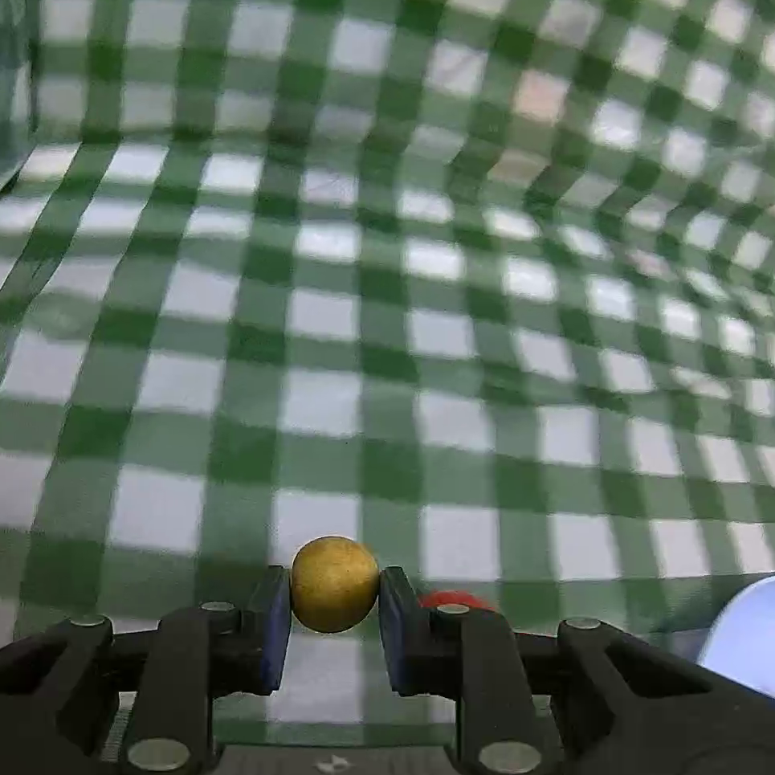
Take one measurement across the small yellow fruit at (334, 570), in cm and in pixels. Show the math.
Real span ~ 2.4 cm
Edge pixels: (334, 536), (334, 632)
Span in pixels = 632 - 536 = 96 px
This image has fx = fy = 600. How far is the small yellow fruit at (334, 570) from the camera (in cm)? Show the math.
Depth = focal length * real span / span in pixels = 600 * 2.4 / 96 = 15.0 cm
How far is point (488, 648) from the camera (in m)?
0.09
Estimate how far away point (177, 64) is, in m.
0.30
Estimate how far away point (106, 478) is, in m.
0.22
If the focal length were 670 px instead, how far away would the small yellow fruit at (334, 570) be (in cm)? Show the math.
Depth = focal length * real span / span in pixels = 670 * 2.4 / 96 = 16.8 cm
